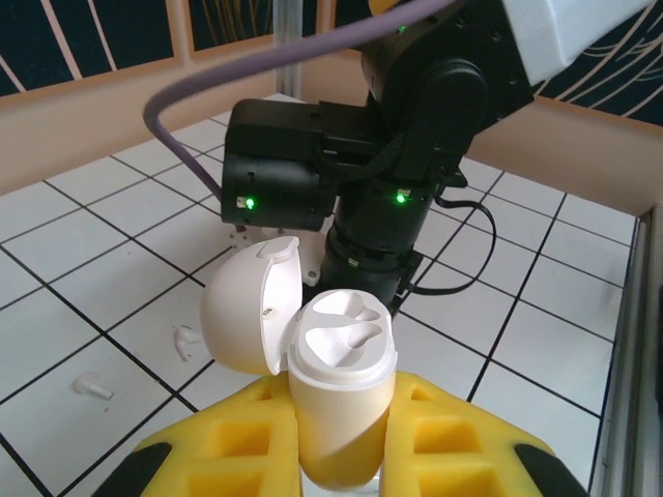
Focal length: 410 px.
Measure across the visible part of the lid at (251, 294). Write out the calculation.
Actual span ~ 2.5 cm
Edges: (251, 246), (251, 373)
Span in pixels = 373 - 246 = 127 px
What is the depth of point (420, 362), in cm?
37.6
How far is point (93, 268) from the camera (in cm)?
43.9
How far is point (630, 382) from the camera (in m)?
0.372
